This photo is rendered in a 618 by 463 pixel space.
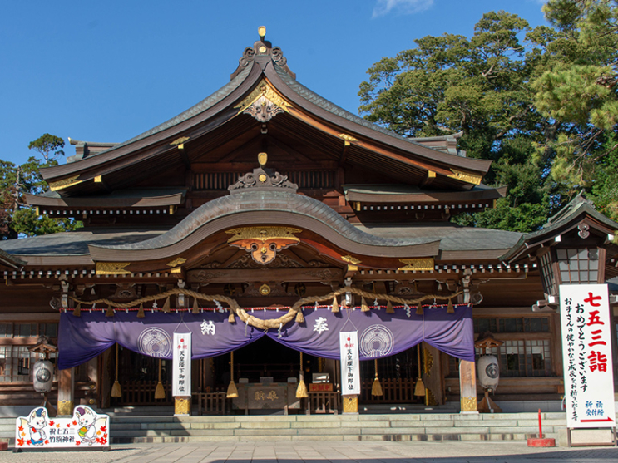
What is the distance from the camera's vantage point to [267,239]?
1313 cm

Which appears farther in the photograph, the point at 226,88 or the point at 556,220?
the point at 226,88

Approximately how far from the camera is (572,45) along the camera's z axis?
33.4 m

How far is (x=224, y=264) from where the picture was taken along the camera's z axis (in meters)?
14.0

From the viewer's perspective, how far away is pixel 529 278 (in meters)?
15.2

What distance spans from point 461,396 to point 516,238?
12.6 ft

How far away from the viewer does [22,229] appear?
3458cm

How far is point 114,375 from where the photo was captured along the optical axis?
50.6ft

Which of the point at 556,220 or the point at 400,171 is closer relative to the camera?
the point at 556,220

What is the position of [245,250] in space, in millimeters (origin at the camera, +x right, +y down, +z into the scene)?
(-1338, 403, 13455)

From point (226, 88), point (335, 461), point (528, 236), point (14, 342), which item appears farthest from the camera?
point (226, 88)

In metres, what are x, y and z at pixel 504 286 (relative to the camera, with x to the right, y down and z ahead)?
(4.57, 1.29, 15.38)

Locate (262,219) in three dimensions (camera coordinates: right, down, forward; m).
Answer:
(-0.94, -0.23, 12.79)

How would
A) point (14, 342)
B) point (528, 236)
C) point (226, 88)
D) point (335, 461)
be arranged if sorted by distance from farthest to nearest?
point (226, 88) > point (14, 342) > point (528, 236) > point (335, 461)

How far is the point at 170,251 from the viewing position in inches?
505

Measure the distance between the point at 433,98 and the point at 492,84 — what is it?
13.1 ft

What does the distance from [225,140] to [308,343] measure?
5707 mm

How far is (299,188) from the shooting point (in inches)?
653

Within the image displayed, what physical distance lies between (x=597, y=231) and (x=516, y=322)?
448 cm

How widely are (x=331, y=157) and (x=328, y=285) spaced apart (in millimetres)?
3738

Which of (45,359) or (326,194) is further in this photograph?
(326,194)

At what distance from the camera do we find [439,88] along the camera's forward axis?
120 ft

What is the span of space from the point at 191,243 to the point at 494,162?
79.0 feet
